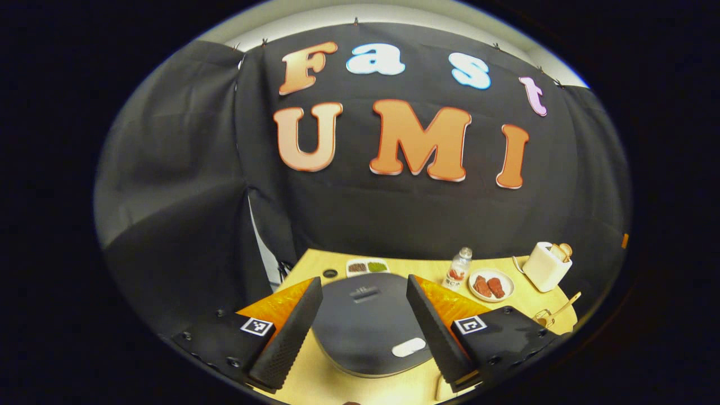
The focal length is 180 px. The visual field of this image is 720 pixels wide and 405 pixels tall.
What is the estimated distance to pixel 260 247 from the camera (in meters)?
0.899

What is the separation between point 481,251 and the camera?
0.679 metres

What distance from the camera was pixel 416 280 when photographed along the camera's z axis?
0.442ft

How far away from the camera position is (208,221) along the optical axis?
54.7cm

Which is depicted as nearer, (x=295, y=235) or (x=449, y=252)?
(x=449, y=252)

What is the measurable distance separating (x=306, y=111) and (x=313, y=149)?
186mm

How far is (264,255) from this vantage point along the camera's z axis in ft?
3.016

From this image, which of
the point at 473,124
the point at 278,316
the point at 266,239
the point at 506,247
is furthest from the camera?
the point at 266,239

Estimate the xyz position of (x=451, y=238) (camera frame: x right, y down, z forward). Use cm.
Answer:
(39.7, 17.3, 68.9)

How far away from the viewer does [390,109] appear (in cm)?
55.3

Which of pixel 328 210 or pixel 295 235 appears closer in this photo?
pixel 328 210

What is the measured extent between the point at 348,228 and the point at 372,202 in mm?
179

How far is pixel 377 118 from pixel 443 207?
45.6 centimetres

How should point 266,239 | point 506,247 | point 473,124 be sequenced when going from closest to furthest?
point 473,124
point 506,247
point 266,239

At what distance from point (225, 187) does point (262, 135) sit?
0.318 metres

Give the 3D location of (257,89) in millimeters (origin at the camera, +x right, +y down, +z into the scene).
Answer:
(-481, -612, 579)

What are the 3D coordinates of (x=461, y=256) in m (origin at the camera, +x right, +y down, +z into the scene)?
(0.318, 0.187, 0.476)

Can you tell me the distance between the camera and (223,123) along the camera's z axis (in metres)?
0.560

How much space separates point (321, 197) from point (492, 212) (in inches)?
28.96

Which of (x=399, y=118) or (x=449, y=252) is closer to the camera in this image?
(x=399, y=118)

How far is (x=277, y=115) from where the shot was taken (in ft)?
2.079

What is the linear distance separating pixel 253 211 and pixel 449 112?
102.6cm

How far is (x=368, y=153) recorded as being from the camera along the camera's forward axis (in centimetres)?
63.3
